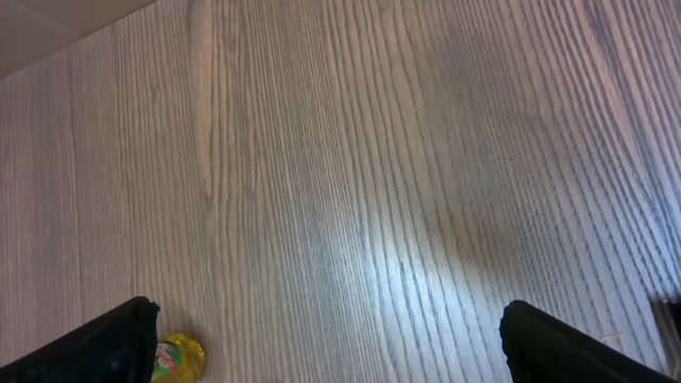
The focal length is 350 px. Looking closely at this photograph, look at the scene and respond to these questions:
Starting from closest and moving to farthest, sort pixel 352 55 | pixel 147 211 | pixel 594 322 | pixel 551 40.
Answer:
1. pixel 594 322
2. pixel 551 40
3. pixel 352 55
4. pixel 147 211

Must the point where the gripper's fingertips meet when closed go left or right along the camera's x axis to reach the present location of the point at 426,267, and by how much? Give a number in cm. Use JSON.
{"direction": "right", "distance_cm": 7.3}

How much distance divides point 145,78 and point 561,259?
1.540 feet

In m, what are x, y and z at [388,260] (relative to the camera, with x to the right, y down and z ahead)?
(0.044, 0.060, 0.296)

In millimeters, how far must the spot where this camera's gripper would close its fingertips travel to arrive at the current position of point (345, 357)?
234

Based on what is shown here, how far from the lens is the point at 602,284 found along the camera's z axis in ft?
0.796

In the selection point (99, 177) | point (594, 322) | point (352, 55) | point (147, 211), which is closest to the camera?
point (594, 322)

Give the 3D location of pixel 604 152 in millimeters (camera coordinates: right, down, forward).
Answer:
(196, -27, 250)

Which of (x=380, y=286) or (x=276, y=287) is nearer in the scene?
(x=380, y=286)

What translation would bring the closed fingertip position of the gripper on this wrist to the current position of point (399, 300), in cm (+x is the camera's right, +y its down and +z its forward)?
(5.2, 5.8, 19.4)

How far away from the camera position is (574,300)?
0.248 m

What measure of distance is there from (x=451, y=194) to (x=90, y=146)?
44.0 cm

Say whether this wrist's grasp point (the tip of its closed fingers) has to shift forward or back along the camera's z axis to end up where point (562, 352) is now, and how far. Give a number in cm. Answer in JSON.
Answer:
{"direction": "back", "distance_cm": 2.3}

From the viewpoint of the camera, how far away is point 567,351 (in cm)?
7.0

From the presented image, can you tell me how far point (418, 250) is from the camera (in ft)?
0.945

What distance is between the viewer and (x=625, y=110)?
9.77 inches

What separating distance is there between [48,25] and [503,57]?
0.543m

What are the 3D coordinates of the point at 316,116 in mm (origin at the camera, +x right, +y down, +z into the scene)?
(-20, -70, 332)

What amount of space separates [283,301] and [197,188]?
0.154 metres

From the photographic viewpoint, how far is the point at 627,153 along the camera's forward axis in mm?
245

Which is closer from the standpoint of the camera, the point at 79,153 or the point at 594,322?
the point at 594,322

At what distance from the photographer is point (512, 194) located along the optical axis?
0.879 ft

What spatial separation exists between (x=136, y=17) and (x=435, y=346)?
19.81 inches

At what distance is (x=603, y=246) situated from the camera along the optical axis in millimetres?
245

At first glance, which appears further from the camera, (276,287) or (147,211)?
(147,211)

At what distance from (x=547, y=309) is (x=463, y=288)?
0.060m

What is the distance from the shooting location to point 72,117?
454mm
